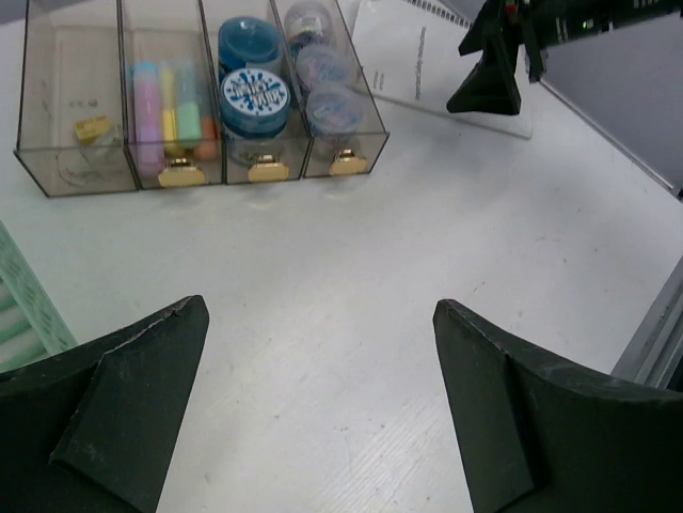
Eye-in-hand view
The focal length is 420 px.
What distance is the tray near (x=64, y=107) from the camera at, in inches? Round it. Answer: ~16 in
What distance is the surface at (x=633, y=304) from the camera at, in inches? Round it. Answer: ~19 in
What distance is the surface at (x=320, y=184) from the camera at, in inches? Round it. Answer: ~18 in
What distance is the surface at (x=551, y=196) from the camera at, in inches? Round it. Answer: ~20 in
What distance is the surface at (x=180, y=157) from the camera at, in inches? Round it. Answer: ~15 in
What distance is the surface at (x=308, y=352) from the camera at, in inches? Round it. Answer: ~14 in
